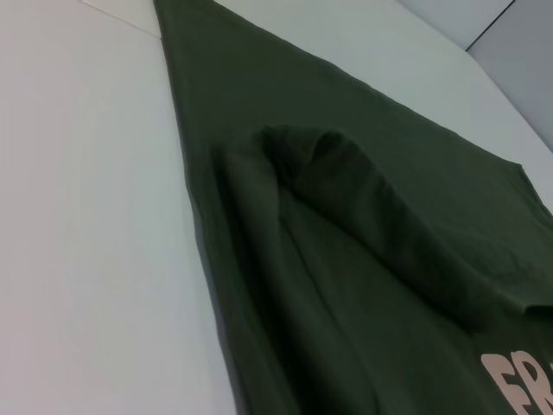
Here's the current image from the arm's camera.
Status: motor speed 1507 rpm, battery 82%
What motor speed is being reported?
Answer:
The reported motor speed is 1507 rpm.
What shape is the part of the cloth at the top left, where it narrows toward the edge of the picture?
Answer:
A tapering, roughly triangular shape
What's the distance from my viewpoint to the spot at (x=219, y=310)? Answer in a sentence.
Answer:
The spot at (x=219, y=310) sits about 21.4 cm away.
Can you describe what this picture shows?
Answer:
A dark green piece of clothing with pale printed letters lies partly folded on a plain white surface.
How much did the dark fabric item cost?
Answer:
I can't tell its price from the photo.
